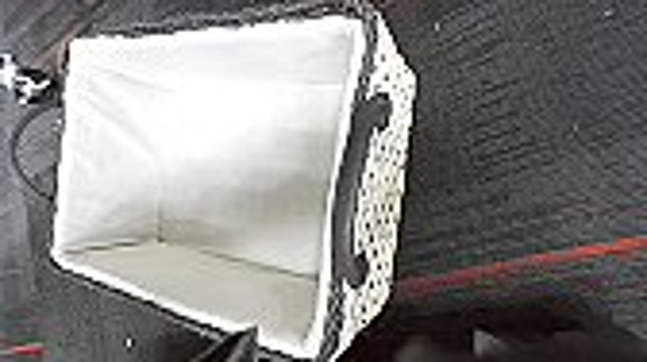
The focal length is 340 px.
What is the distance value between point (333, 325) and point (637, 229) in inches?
11.56

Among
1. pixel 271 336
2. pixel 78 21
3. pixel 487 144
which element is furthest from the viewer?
pixel 78 21

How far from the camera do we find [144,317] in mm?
591

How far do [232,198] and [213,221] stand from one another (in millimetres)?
50

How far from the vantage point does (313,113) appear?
43.0cm

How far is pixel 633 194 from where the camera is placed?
1.010 feet

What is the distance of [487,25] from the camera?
0.367 m

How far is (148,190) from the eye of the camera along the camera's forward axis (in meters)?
0.527

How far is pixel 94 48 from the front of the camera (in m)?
0.395

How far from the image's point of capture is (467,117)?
373mm

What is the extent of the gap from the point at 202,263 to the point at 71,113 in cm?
24.8

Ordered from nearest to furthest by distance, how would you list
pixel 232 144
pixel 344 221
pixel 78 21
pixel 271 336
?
1. pixel 344 221
2. pixel 271 336
3. pixel 232 144
4. pixel 78 21

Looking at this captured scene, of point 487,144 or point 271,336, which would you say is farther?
point 487,144

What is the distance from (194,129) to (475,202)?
41.1 centimetres

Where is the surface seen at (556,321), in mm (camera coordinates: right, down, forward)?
(240, 137, 331)

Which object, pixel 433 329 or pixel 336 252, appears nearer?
pixel 336 252

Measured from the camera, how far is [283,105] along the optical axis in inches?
17.83

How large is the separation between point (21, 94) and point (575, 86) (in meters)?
0.951

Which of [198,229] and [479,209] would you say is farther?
[198,229]

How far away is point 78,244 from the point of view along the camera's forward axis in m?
0.435

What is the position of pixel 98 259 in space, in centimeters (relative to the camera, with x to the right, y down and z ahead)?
(-26.7, 9.4, 41.3)

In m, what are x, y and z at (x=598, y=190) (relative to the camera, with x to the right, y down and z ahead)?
(0.272, 0.006, 0.319)

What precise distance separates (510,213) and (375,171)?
16.3 centimetres
